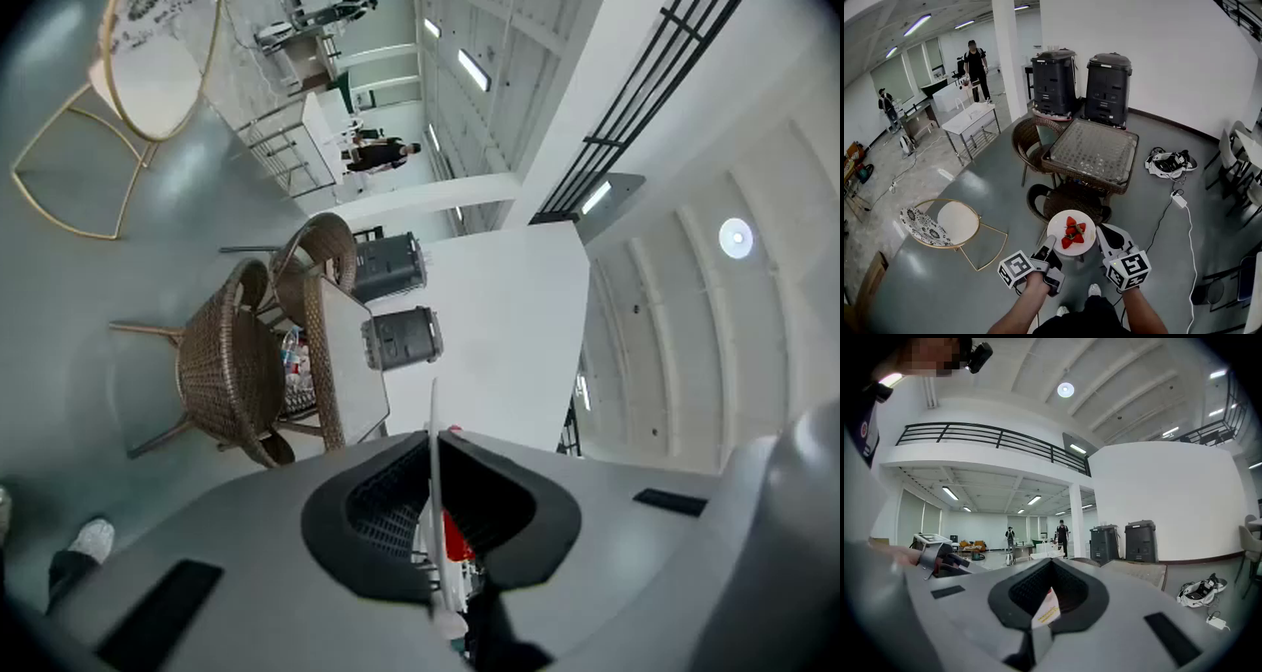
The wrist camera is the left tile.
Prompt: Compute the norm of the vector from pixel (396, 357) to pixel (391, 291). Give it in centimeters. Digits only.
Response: 73.5

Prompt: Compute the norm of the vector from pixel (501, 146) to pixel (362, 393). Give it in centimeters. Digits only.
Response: 346.9

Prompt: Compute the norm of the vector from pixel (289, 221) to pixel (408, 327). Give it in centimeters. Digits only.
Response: 138.8

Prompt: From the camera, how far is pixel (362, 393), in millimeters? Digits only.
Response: 866

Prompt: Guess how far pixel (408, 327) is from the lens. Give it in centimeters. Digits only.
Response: 210.3

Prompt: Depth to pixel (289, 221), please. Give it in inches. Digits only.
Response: 59.9

